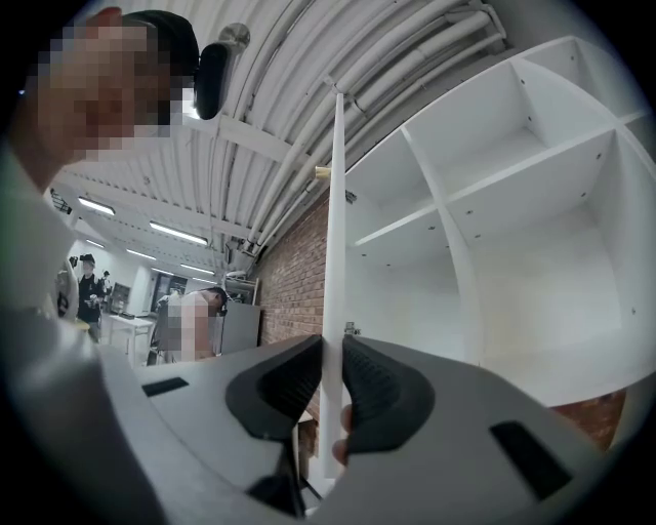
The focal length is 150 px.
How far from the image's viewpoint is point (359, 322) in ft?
1.33

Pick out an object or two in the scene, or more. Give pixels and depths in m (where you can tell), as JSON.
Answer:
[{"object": "white cabinet", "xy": [493, 204]}, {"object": "thin white strip", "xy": [335, 204], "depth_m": 0.124}]

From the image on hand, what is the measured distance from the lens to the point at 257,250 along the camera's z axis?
2.75m

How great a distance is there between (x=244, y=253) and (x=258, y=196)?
1463mm

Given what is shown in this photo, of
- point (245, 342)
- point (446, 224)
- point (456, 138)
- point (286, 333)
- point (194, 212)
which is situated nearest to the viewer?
point (446, 224)

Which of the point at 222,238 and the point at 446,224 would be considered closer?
the point at 446,224

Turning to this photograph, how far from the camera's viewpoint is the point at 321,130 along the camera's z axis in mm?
1129

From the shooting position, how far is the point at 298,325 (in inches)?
47.28

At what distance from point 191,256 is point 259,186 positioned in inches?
132.07

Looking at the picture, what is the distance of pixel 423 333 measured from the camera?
40.3cm

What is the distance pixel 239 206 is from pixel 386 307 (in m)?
2.64

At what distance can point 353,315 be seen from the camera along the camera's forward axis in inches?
15.78

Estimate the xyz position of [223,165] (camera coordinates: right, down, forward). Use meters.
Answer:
(-1.296, -1.133, 1.491)

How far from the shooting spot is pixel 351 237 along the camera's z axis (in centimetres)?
48.4

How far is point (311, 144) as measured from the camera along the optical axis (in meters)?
1.26

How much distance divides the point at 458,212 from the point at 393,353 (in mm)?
299

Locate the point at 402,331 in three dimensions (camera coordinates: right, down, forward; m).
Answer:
(0.235, 0.240, 0.460)

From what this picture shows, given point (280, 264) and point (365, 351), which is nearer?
point (365, 351)
